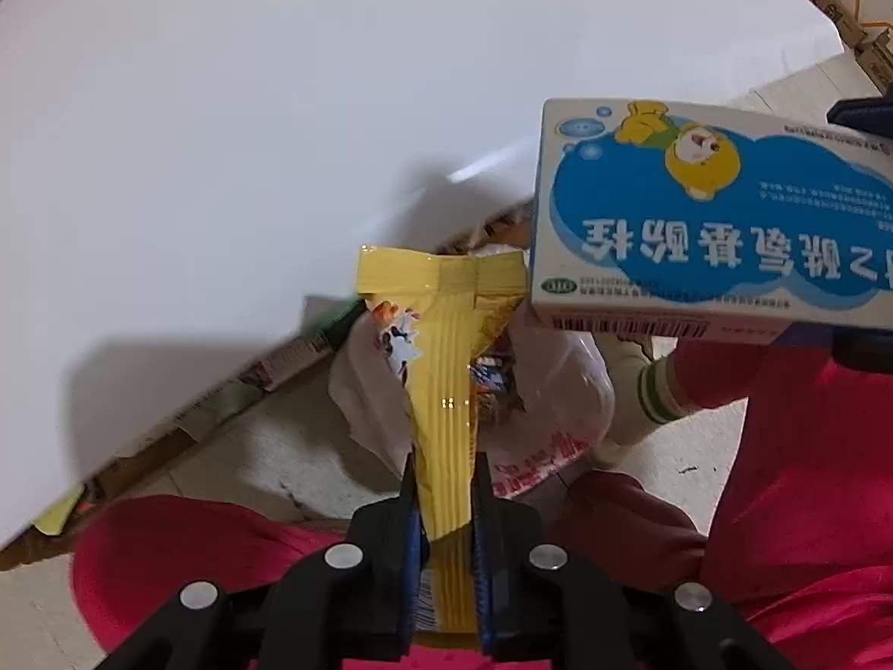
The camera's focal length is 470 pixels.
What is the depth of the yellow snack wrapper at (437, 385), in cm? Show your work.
Physical span ~ 7.8 cm
Edges: (431, 590), (442, 256)
Apparent span = sqrt((442 - 431)**2 + (590 - 256)**2) = 334 px
Distance from the camera = focal length * physical span / apparent span = 470 * 7.8 / 334 = 11.0 cm
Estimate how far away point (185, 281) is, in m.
0.156
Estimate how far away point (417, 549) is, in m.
0.088
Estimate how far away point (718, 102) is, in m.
0.191
